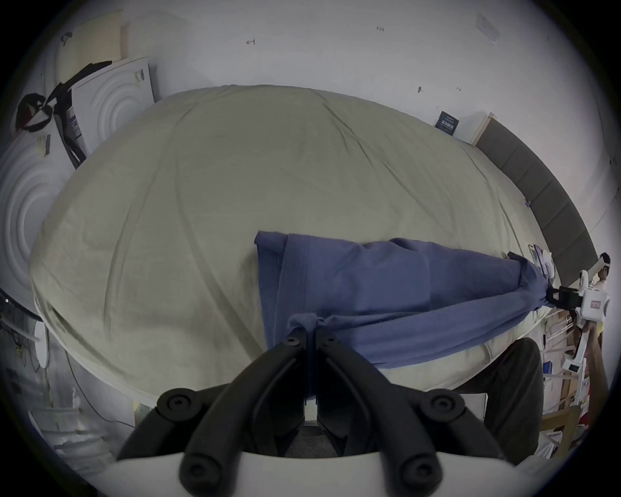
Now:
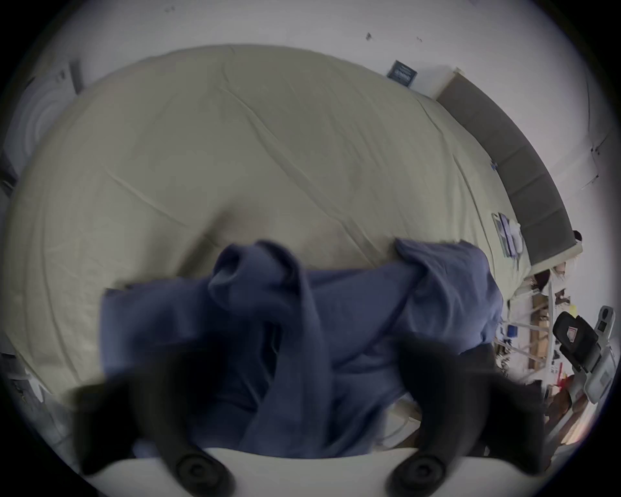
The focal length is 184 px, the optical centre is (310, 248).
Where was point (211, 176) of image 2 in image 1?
[397, 211]
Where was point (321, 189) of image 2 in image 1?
[447, 227]
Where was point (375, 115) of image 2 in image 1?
[451, 174]
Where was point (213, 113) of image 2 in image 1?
[373, 166]
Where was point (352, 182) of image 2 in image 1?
[457, 223]
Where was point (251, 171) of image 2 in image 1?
[415, 212]
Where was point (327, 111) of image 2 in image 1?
[430, 173]
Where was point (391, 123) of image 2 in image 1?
[461, 179]
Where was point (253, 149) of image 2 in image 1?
[410, 198]
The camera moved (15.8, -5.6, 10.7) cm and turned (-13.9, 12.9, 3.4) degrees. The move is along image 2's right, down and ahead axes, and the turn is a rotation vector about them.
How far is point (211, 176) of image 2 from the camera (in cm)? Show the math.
Match in image 1: (397, 211)
Lens distortion: too large to triangulate
Estimated depth ~ 14.4 cm
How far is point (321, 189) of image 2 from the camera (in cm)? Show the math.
Match in image 1: (447, 227)
Lens distortion: too large to triangulate
Estimated depth ~ 18.0 cm
